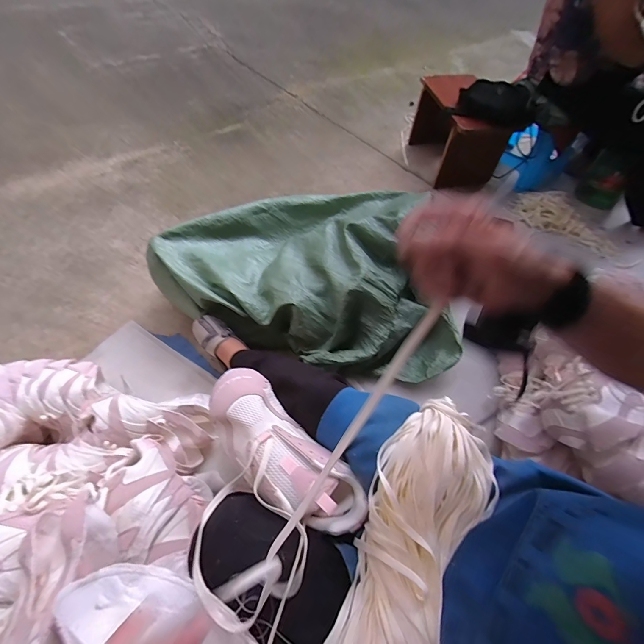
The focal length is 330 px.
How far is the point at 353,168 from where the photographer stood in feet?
4.974

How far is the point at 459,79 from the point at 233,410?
1695 mm

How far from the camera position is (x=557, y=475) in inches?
16.02

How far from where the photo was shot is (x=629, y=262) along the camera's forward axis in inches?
45.75

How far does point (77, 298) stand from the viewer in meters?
1.027

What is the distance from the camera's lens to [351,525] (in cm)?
40.4

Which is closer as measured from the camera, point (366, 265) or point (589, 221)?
point (366, 265)

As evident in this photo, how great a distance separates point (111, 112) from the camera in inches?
75.06

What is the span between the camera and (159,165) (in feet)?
4.831

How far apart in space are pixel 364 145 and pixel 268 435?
1.622m

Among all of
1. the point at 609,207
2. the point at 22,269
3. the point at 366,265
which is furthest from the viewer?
the point at 609,207

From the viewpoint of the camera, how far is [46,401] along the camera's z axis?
68.2 centimetres

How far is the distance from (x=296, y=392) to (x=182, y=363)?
0.503 m

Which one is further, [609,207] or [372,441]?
[609,207]

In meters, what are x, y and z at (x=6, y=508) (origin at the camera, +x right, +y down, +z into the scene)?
(-0.457, 0.270, 0.472)

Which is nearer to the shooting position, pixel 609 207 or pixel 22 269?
pixel 22 269

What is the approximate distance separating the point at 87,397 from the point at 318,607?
640 mm

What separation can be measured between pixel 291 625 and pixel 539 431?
2.040 feet

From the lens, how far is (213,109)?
1.937 metres

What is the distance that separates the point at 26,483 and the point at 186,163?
4.607 ft

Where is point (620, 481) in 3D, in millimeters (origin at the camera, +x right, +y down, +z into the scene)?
(479, 255, 523)

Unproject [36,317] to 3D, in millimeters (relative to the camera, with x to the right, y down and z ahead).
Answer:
(-858, -12, 981)

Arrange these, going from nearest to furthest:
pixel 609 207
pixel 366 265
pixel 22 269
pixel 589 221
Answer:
1. pixel 366 265
2. pixel 22 269
3. pixel 589 221
4. pixel 609 207
